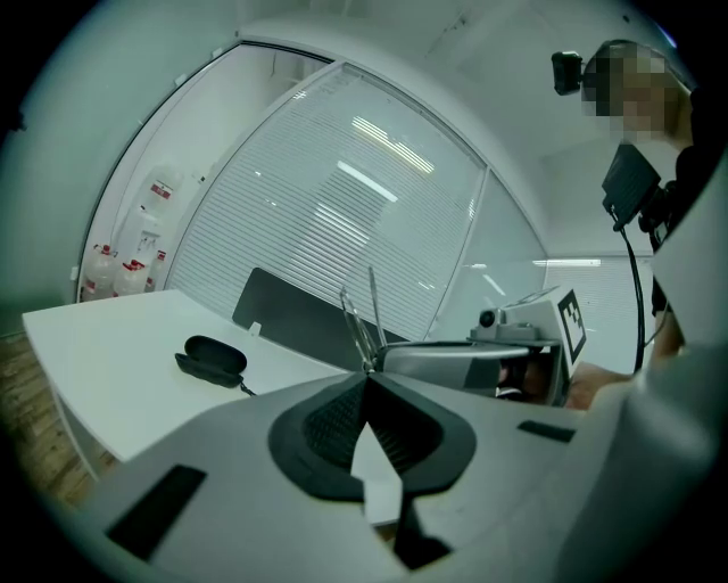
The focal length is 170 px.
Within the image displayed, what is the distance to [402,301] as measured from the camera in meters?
0.769

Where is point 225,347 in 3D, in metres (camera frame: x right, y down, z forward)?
(-0.360, 0.148, 0.363)

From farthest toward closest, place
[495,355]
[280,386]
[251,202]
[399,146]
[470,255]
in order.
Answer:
1. [470,255]
2. [399,146]
3. [251,202]
4. [280,386]
5. [495,355]

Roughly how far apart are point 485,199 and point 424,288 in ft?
2.559

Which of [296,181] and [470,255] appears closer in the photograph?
[296,181]

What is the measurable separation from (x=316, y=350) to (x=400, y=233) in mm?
614

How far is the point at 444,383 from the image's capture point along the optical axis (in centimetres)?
8.8

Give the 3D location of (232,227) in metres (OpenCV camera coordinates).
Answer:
(-0.515, -0.248, 0.552)

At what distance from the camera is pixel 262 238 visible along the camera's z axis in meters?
0.590

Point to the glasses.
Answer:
(380, 312)

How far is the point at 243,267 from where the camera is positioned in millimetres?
578

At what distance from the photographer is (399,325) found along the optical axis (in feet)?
2.538

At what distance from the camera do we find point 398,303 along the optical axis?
0.764 meters

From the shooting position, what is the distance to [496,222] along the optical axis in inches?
37.54

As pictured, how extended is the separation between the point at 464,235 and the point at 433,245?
242mm

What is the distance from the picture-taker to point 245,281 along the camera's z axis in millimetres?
583

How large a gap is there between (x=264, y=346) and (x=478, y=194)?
1.400m

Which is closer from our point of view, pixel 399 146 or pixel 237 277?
pixel 237 277
